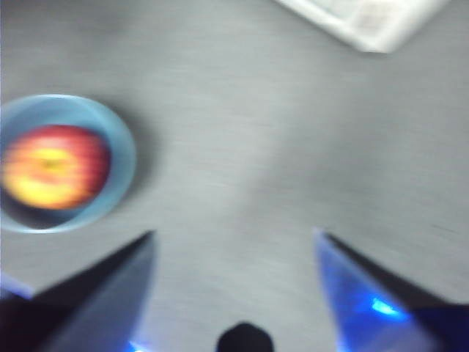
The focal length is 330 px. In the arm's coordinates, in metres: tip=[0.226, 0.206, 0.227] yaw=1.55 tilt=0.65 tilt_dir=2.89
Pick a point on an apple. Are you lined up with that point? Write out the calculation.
Apple: pixel (53, 165)
Spot straight below the gripper: (202, 251)
Error right in the picture ≈ -0.126 m
Error up in the picture ≈ 0.064 m
Picture right, in the arm's axes = (cos(yaw), sin(yaw)) = (cos(1.55), sin(1.55)) = (0.021, 1.000)
Picture up, in the arm's axes = (-sin(yaw), cos(yaw)) = (-1.000, 0.021)
Move = error right × picture right + error up × picture up = -0.126 × (0.021, 1.000) + 0.064 × (-1.000, 0.021) = (-0.067, -0.125) m
Target = tip + move = (0.226, 0.206) + (-0.067, -0.125) = (0.159, 0.081) m
Distance to move = √((-0.067)² + (-0.125)²) = 0.142 m
Lined up (within 0.02 m)? 0.142 ≥ 0.02, so no
